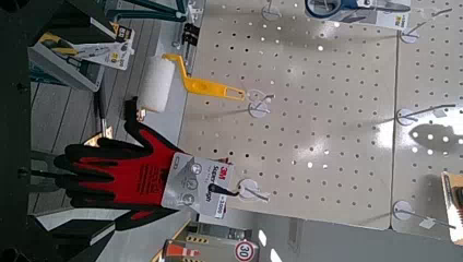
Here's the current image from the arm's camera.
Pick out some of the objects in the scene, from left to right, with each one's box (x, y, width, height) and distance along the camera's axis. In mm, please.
1. yellow handle paint roller: [138, 53, 108, 59], 350 mm
2. metal pegboard hook: [207, 179, 63, 23], 413 mm
3. metal pegboard hook: [247, 90, 28, 28], 440 mm
4. metal pegboard hook: [262, 0, 20, 21], 476 mm
5. metal pegboard hook: [392, 201, 64, 28], 417 mm
6. metal pegboard hook: [395, 104, 61, 22], 445 mm
7. metal pegboard hook: [400, 9, 52, 35], 476 mm

